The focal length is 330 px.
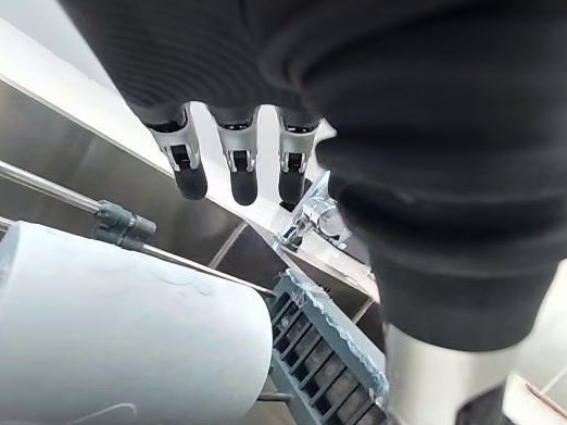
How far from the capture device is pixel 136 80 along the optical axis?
0.278 ft

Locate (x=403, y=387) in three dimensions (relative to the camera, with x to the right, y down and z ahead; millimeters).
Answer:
(25, 36, 65)

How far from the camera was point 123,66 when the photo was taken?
79 millimetres

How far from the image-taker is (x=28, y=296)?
0.08m

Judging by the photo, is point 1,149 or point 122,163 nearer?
point 1,149

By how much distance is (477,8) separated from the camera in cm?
3.5

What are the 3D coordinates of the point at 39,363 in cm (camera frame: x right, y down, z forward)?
(-6.0, 3.8, 8.4)

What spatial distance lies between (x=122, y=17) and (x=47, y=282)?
0.07 metres

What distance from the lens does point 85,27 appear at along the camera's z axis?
0.07 metres

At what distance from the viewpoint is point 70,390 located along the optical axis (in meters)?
0.09

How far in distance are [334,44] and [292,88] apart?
0.02 m

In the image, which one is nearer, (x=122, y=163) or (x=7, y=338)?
(x=7, y=338)

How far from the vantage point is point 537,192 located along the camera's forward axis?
5.4cm

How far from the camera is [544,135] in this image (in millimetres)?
45

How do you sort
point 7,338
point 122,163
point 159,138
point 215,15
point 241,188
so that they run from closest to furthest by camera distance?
point 215,15
point 7,338
point 159,138
point 241,188
point 122,163

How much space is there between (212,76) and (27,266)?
0.07 metres

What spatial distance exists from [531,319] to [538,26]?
0.05 metres

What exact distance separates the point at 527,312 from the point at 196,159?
0.16 m

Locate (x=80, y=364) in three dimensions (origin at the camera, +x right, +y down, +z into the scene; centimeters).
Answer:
(-5.4, 4.0, 8.9)

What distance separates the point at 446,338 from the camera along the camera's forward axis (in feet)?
0.19

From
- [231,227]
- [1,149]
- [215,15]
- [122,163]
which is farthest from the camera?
[231,227]

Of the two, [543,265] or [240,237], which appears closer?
[543,265]
